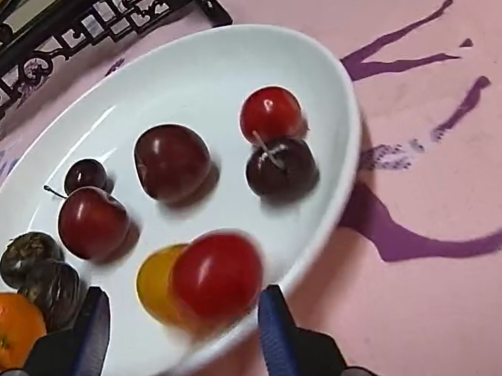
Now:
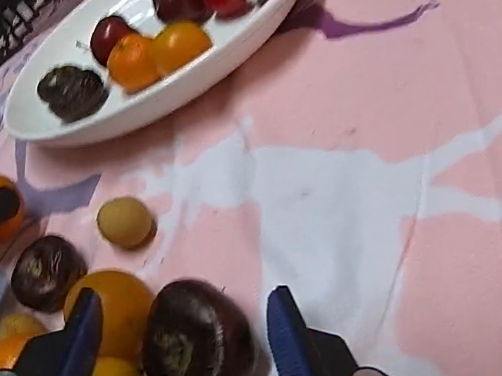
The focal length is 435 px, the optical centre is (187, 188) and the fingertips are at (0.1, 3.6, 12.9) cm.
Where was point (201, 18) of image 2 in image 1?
[203, 189]
